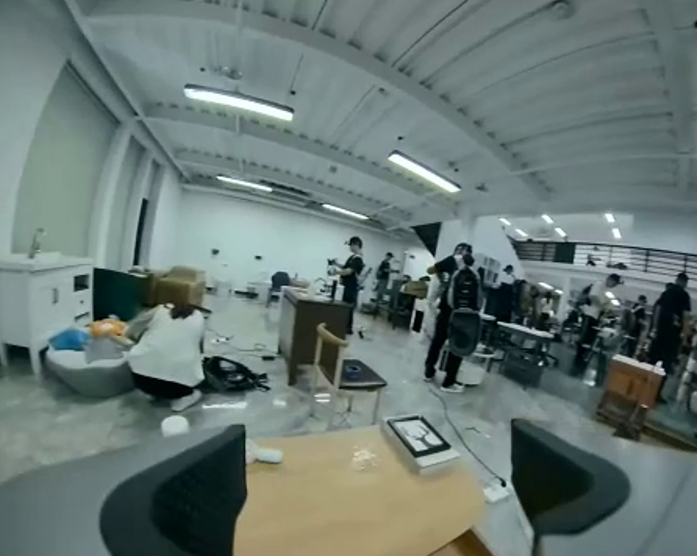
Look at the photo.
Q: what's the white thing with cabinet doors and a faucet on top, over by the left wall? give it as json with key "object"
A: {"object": "sink cabinet"}
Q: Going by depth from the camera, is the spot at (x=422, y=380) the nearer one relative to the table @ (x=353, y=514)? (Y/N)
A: N.
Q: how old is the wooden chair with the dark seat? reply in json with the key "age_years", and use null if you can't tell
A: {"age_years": null}
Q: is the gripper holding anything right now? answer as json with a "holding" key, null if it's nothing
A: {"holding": null}
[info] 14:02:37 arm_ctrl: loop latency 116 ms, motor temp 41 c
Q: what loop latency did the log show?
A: 116 ms
